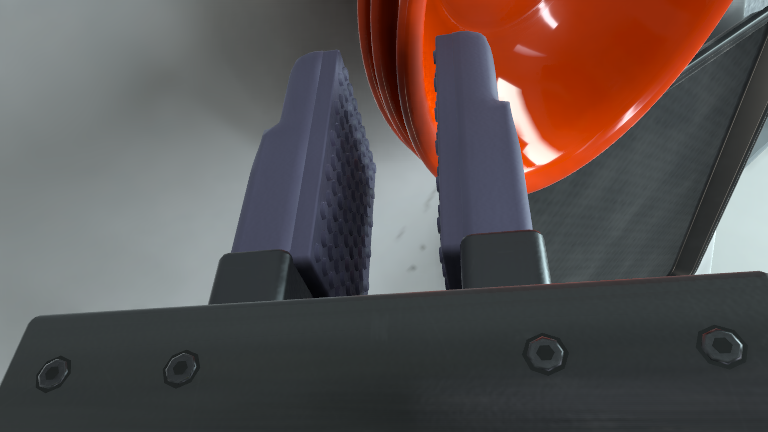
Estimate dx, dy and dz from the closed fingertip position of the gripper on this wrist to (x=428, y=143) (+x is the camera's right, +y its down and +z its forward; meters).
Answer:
(0.007, 0.006, 0.014)

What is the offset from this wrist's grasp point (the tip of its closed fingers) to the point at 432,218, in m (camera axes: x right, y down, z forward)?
(0.020, 0.025, 0.150)

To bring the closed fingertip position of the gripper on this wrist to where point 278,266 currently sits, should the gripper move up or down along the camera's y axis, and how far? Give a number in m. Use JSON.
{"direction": "down", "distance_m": 0.032}

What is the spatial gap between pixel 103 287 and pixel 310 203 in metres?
0.13

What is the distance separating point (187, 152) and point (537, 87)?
12.4cm

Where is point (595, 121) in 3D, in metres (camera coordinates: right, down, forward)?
(0.077, -0.034, 0.206)

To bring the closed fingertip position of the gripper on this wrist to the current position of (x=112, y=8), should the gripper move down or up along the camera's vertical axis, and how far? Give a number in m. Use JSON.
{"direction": "up", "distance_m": 0.028}

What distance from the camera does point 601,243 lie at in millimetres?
420

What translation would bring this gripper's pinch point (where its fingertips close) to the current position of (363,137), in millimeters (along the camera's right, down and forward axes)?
(-9, 6, 2)

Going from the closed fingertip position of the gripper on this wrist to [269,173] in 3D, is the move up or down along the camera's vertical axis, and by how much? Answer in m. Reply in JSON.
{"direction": "down", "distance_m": 0.017}

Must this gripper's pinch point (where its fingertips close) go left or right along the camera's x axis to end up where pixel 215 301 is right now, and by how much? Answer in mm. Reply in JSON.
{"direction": "left", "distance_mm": 28}

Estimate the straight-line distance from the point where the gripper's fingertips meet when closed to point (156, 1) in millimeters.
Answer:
72

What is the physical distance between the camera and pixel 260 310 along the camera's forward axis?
72 millimetres

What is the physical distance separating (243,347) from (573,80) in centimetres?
17.7

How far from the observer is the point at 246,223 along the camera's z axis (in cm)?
9.0

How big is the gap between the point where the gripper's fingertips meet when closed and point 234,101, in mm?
70

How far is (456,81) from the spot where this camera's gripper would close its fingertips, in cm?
2.9

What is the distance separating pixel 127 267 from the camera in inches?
7.57

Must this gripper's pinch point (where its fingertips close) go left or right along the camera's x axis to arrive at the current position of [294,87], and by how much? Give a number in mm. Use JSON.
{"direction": "left", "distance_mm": 21}

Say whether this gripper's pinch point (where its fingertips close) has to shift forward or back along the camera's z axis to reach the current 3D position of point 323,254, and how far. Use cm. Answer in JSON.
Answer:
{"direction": "back", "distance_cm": 4.0}
